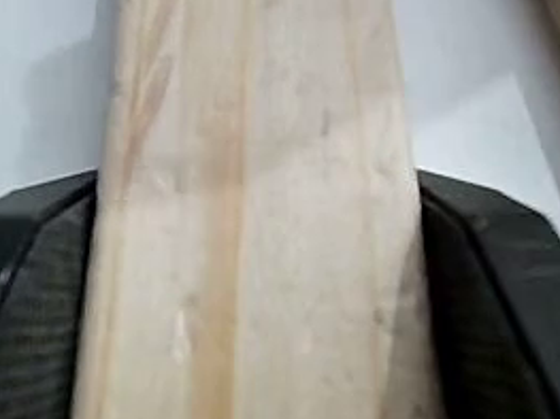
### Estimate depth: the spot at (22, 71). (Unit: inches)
~4.0 in.

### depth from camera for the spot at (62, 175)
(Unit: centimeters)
~9.6 cm.

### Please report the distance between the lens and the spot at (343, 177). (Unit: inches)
~3.2 in.

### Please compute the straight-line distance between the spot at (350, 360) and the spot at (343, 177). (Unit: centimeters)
~2.2 cm.

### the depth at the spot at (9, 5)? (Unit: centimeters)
~10.7 cm.

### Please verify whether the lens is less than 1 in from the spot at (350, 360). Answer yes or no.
No.

